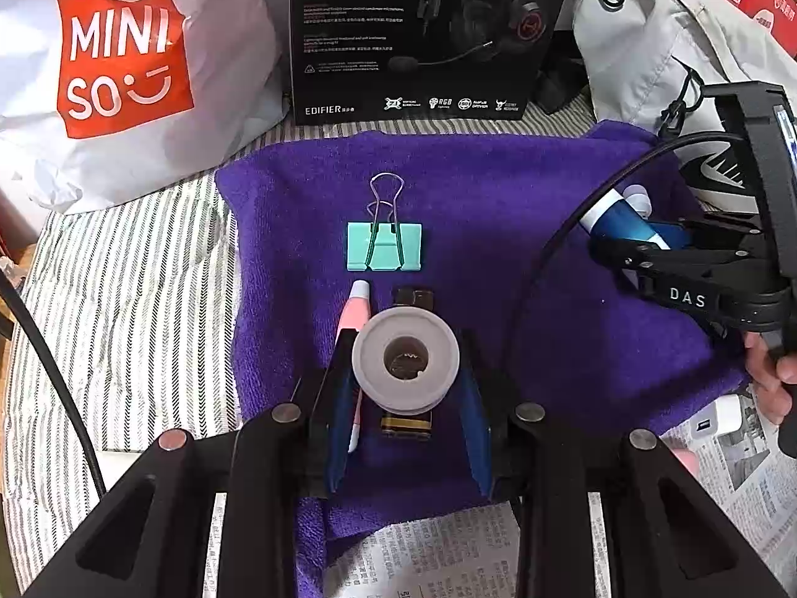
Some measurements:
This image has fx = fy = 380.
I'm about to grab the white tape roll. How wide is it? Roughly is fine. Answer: 28 mm
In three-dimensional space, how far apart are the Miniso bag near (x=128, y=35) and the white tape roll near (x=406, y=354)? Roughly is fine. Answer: 188 mm
